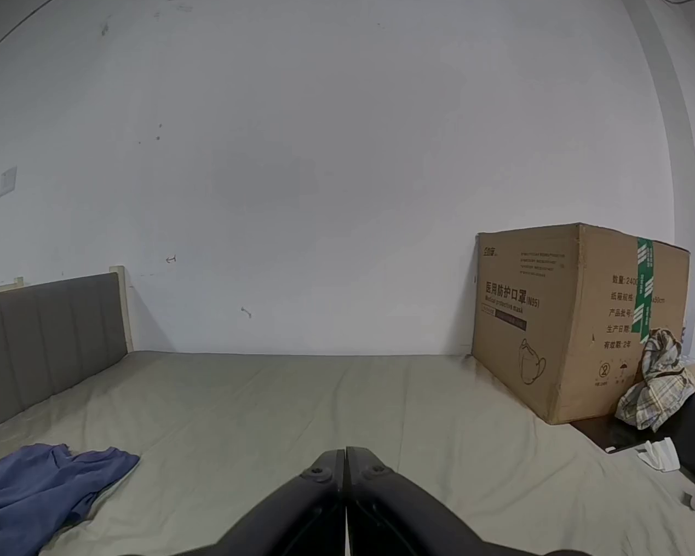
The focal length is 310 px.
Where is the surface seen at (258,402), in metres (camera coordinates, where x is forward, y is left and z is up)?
(0.764, 0.240, -0.327)

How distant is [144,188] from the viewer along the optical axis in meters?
1.145

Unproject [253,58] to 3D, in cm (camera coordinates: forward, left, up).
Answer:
(111.5, 40.1, 96.7)

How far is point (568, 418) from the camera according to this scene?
23.83 inches

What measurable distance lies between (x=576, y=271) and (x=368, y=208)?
2.519 feet

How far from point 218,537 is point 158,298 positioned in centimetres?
111.0

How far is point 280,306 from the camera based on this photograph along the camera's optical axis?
119.1 centimetres

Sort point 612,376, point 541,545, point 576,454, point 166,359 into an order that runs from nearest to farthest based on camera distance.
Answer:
point 541,545
point 576,454
point 612,376
point 166,359

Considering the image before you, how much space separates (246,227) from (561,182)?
135.8 centimetres

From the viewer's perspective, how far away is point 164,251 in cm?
116.8

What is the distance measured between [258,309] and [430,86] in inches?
45.42

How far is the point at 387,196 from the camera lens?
116.7 cm

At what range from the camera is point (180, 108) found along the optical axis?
44.23 inches

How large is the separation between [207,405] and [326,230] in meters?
0.741

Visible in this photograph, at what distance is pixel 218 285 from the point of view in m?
1.184

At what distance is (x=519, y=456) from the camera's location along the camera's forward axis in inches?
19.58

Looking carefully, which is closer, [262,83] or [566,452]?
[566,452]

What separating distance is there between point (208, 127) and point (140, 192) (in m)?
0.407

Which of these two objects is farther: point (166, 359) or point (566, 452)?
point (166, 359)

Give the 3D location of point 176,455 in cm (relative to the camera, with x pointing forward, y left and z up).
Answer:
(49.5, 35.0, -34.6)

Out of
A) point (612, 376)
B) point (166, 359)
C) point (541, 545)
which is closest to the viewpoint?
point (541, 545)

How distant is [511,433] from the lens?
1.927 feet

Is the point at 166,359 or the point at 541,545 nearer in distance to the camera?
the point at 541,545
